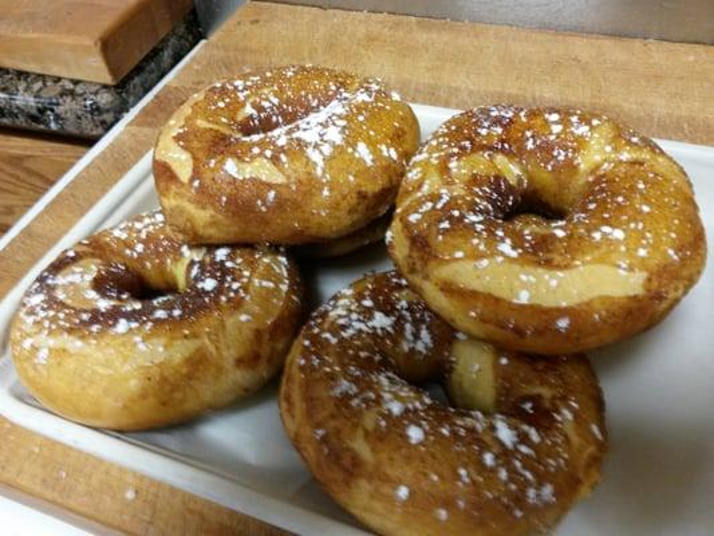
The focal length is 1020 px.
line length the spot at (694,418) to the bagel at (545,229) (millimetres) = 90
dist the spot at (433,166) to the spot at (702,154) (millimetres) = 124
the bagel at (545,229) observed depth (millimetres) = 360
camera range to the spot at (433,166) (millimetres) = 383
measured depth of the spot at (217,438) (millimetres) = 380
